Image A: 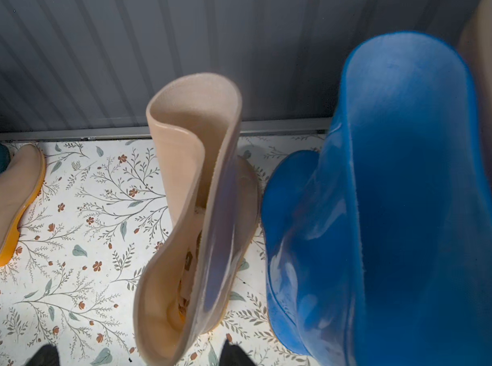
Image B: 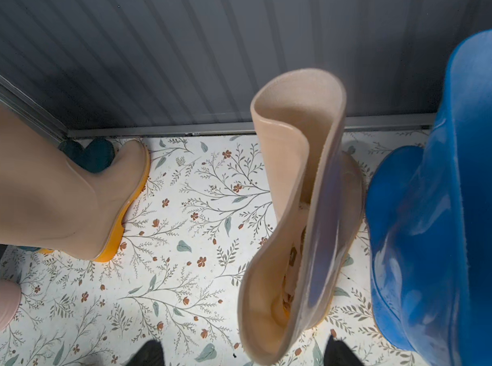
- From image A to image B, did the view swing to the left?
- yes
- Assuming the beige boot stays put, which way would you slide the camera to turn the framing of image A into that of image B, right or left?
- left
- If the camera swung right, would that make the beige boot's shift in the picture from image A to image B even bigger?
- no
